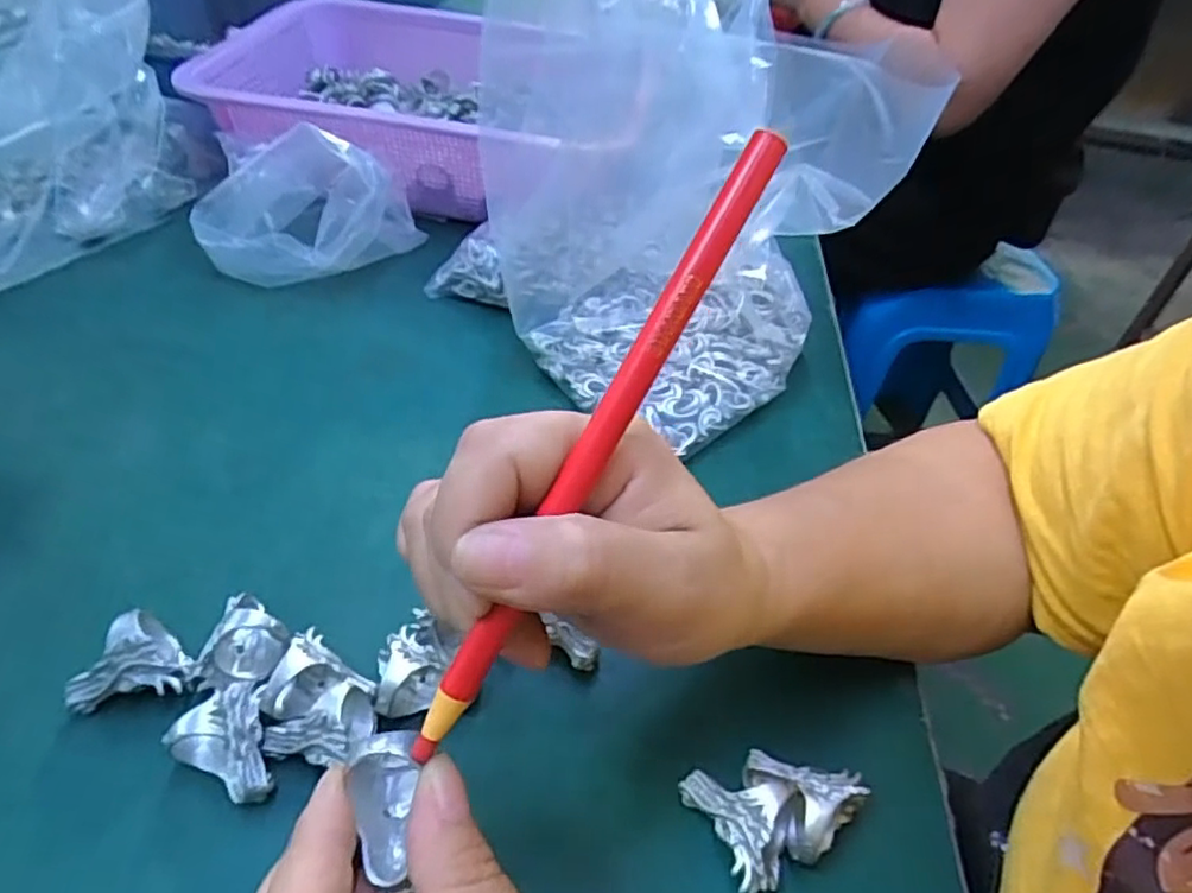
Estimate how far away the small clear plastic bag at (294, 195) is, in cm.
47.2
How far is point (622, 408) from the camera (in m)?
0.176
